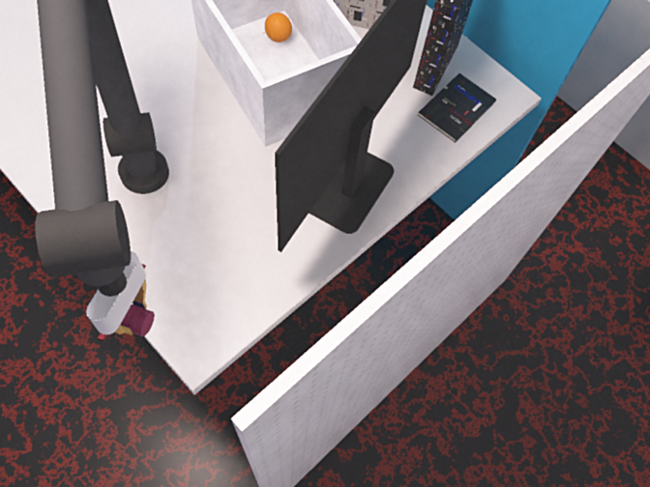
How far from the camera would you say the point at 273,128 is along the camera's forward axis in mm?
1536

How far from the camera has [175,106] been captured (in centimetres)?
162.5

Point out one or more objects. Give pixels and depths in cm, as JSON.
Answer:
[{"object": "cylinder", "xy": [138, 320], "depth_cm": 102.7}, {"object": "monitor", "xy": [345, 130], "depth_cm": 128.0}, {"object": "box", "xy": [441, 42], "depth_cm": 151.6}, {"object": "book", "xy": [457, 107], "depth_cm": 165.7}]

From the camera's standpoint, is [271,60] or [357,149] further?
[271,60]

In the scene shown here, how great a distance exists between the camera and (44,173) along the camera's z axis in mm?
1525

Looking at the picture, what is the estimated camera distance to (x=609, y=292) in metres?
2.452

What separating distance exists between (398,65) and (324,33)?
0.285m

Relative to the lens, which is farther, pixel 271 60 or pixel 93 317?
pixel 271 60

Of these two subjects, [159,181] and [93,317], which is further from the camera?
[159,181]

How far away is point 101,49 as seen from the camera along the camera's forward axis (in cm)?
118.5

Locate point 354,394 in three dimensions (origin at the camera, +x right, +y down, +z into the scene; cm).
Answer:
(6.6, 33.7, 145.0)

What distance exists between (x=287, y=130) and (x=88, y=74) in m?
0.737

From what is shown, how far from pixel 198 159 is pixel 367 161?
399 mm

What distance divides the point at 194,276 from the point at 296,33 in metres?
0.735

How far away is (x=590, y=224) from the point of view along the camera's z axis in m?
2.578

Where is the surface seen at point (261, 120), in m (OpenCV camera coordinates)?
(-0.145, -0.283, 1.510)

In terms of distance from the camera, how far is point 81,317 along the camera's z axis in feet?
7.587

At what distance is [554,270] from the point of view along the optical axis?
2482mm
